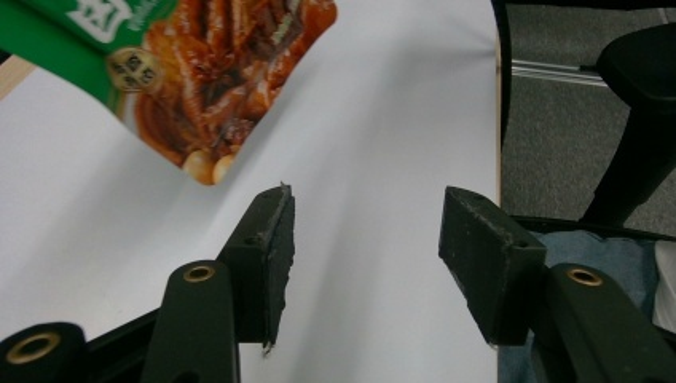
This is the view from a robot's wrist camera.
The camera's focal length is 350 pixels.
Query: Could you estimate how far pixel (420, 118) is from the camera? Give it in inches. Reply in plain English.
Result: From the viewpoint of this photo, pixel (420, 118) is 12.7 in away.
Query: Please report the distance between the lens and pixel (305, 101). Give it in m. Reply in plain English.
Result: The z-distance from the camera to pixel (305, 101) is 0.342 m.
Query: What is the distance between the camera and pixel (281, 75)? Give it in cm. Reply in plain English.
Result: Measured from the camera, pixel (281, 75) is 24.2 cm away.
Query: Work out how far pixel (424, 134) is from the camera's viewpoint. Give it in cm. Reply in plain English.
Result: Looking through the camera, pixel (424, 134) is about 31.2 cm away.
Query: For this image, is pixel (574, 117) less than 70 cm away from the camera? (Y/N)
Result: N.
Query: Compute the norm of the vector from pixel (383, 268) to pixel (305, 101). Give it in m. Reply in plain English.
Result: The real-world distance between pixel (383, 268) and pixel (305, 101) is approximately 0.184 m.
